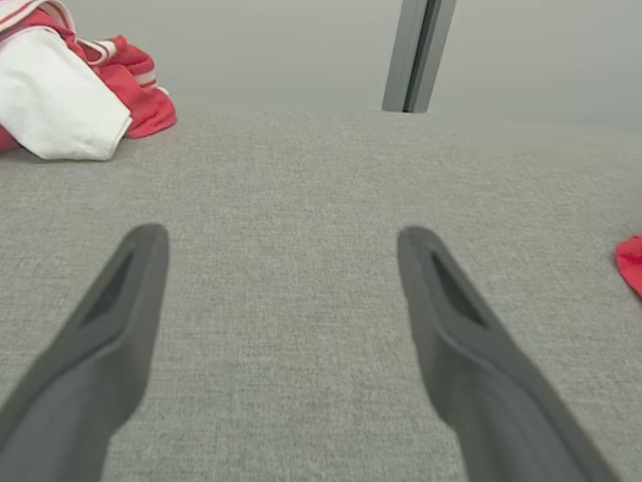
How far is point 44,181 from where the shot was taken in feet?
1.088

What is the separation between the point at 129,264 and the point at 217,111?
38.2 cm

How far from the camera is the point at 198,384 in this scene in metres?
0.232

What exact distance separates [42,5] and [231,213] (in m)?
0.213

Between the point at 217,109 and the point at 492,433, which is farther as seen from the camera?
the point at 217,109

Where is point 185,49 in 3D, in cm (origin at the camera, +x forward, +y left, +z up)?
(72.5, 17.0, 23.9)

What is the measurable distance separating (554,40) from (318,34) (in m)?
0.299

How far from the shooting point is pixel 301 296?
0.904 ft

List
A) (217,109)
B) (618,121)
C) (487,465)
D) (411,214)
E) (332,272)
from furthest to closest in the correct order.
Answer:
(618,121), (217,109), (411,214), (332,272), (487,465)

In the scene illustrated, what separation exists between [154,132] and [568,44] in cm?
58.0

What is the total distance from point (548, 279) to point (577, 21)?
55.6 centimetres

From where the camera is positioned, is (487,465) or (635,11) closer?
(487,465)

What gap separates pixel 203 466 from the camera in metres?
0.208

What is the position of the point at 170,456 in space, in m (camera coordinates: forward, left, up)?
(0.209, 0.052, -0.074)

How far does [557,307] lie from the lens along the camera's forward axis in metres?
0.290

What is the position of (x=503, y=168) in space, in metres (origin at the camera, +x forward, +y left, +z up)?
(0.407, -0.123, 0.050)

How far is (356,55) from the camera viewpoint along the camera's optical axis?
29.25 inches

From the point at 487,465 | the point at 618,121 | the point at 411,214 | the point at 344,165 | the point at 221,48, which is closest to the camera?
the point at 487,465

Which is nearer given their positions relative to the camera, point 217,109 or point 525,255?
point 525,255

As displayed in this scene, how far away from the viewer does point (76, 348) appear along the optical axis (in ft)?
0.256

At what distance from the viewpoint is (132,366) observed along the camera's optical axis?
83 millimetres

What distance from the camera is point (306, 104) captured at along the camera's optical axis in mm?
779

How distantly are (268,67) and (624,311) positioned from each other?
56.1cm
